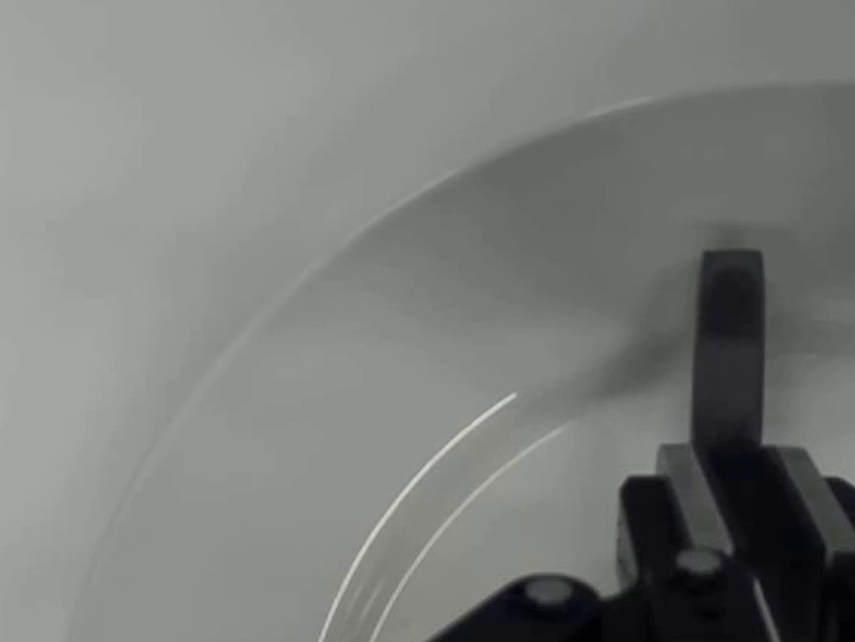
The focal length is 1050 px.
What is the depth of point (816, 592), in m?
0.135
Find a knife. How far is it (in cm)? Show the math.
Position in the image: (729, 347)
Edge pixels: (725, 452), (732, 250)
Apparent span = sqrt((732 - 725)^2 + (452 - 250)^2) = 202 px
Real span ≈ 3.3 cm
Depth = focal length * real span / apparent span = 1050 * 3.3 / 202 = 17.2 cm
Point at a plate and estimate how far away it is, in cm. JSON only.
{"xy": [238, 453], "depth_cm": 17.3}
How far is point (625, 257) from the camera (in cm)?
17.6
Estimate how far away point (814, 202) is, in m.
0.175
